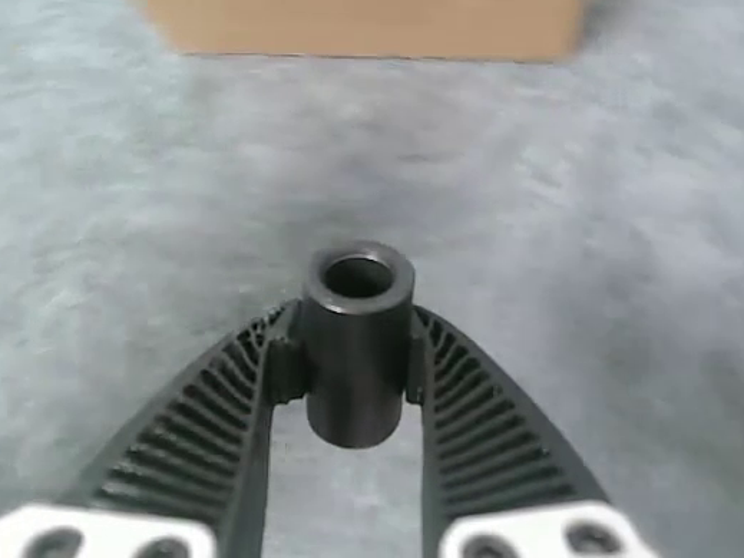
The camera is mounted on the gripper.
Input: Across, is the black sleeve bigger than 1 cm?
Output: yes
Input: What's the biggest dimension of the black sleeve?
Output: approximately 4.1 cm
